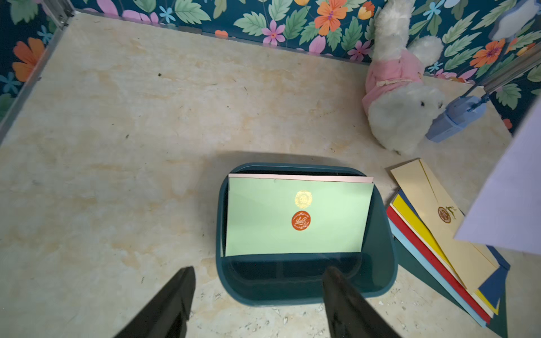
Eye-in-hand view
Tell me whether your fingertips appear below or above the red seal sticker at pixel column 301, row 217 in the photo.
below
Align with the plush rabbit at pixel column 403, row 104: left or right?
right
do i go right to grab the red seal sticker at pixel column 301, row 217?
yes
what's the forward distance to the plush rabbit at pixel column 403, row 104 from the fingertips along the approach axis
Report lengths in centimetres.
about 29.0 centimetres
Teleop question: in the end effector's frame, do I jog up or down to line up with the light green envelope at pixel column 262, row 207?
down
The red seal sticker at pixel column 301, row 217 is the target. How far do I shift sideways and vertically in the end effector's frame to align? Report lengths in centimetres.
right by 5.6 centimetres; down by 8.9 centimetres
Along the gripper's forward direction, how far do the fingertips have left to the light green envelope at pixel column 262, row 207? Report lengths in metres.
about 0.142 metres
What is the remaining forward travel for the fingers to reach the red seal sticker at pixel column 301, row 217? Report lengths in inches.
about 5.8 inches
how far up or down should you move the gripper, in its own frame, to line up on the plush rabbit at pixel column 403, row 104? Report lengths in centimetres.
up by 3.3 centimetres
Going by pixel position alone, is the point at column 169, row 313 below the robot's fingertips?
yes
